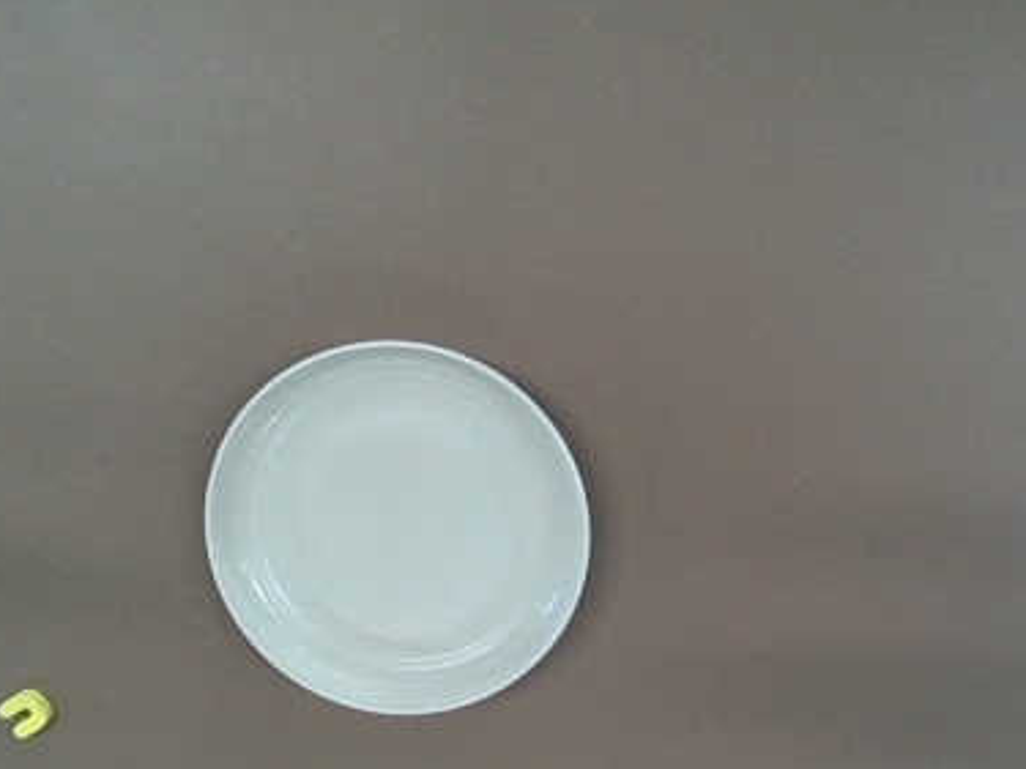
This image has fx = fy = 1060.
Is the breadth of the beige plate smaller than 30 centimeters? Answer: Yes.
